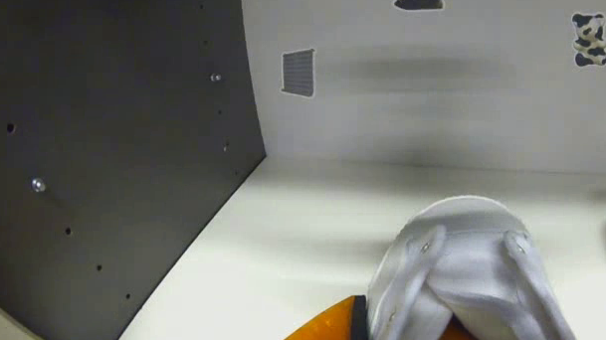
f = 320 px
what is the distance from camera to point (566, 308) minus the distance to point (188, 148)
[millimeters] Approximately -99 mm.
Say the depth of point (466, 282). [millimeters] Approximately 98 mm.
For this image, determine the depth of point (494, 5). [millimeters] Approximately 175 mm.
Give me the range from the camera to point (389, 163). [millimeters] Approximately 305 mm.
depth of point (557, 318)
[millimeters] Approximately 70 mm.
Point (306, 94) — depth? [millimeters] Approximately 283 mm.
